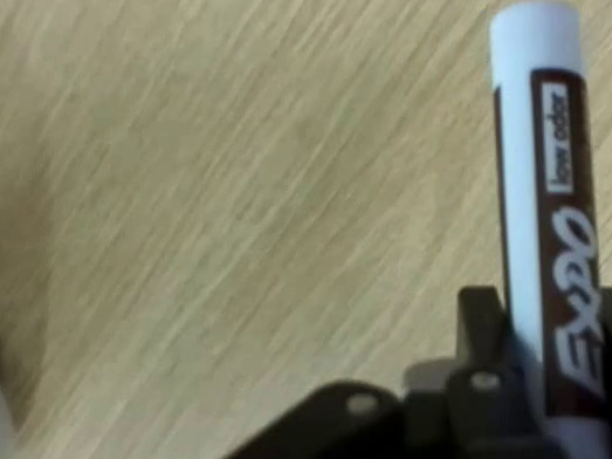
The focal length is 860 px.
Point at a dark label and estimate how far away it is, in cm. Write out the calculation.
Pixel: (558, 88)
Opposite edges: (561, 71), (575, 416)
Apparent size = sqrt((575 - 561)^2 + (416 - 71)^2) = 345 px
Real size ≈ 6.6 cm
Depth = focal length * real size / apparent size = 860 * 6.6 / 345 = 16.5 cm
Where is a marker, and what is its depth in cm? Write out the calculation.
Pixel: (554, 296)
Opposite edges: (505, 257), (598, 251)
Apparent size = sqrt((598 - 505)^2 + (257 - 251)^2) = 93 px
Real size ≈ 1.7 cm
Depth = focal length * real size / apparent size = 860 * 1.7 / 93 = 15.7 cm
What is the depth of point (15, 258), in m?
0.263
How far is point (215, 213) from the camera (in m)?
0.257
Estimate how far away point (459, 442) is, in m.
0.111
